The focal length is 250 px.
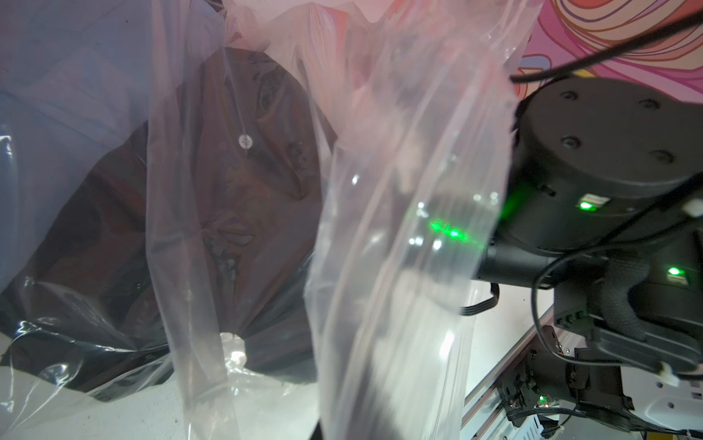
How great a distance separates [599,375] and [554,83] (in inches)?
16.41

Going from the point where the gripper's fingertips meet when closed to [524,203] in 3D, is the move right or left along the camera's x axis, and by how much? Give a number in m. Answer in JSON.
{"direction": "right", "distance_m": 0.084}

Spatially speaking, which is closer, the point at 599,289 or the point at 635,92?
the point at 635,92

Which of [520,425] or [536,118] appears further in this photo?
[520,425]

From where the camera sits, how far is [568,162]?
9.4 cm

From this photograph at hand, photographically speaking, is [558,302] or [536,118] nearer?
[536,118]

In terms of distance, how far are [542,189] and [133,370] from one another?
31.6 cm

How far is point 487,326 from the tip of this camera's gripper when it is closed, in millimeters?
427

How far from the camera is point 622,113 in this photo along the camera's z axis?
10.1 cm

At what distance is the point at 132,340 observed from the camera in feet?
0.68

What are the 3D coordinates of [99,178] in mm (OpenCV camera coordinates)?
(-214, -30, 208)

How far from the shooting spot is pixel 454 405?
35.5 centimetres

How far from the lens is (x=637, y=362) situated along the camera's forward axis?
13.7 cm

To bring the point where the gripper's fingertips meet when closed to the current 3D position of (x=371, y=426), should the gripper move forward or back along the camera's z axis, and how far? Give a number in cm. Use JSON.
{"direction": "back", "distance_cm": 3.6}

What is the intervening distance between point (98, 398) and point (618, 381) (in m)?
0.56

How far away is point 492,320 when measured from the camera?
1.431 feet

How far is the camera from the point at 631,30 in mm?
456

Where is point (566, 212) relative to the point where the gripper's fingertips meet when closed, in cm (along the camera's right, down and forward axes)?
(9.4, -5.2, 1.2)

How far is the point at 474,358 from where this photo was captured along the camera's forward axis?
397 millimetres

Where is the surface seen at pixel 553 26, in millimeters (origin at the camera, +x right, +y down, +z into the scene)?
(456, -400, 550)

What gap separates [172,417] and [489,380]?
1.419 feet

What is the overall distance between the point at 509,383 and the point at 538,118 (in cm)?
45.7

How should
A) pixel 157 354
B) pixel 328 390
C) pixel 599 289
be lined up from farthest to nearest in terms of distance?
pixel 157 354, pixel 599 289, pixel 328 390

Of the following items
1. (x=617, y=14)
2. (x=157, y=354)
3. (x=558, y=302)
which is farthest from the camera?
(x=617, y=14)

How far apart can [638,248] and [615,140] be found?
0.193 feet

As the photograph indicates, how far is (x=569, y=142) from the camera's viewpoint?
9.9cm

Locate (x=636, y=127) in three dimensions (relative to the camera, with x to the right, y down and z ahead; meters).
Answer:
(0.113, -0.033, 0.097)
